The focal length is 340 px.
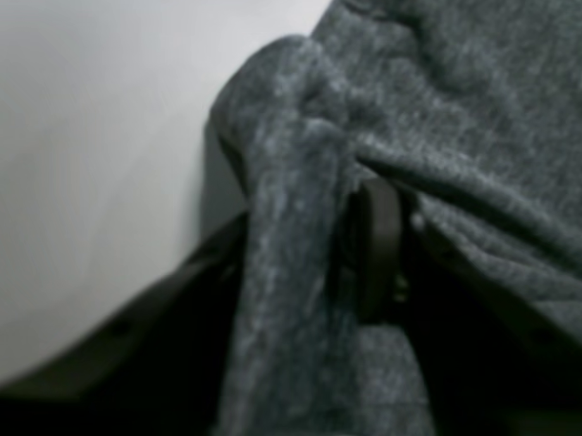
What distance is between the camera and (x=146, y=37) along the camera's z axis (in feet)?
0.348

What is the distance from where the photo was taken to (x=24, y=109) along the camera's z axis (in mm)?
104

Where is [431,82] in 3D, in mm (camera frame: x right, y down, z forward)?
(50, -48, 118)

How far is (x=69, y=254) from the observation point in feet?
0.356

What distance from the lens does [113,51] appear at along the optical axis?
10.5cm

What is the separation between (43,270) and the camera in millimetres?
108

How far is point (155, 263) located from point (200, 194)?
25 mm

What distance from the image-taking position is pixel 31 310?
10.8 centimetres

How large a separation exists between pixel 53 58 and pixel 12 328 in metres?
0.078

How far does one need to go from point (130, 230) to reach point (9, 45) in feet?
0.194

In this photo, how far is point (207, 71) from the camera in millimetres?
109

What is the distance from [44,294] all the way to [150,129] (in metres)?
0.057

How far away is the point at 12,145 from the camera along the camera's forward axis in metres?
0.104

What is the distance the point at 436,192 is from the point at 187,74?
0.293ft

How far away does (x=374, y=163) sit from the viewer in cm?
11.3

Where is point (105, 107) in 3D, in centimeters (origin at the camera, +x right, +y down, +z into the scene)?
(-5.3, -3.2, 10.6)

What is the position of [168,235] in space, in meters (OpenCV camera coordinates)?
(-0.037, 0.005, 0.111)

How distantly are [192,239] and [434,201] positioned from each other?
0.272 ft
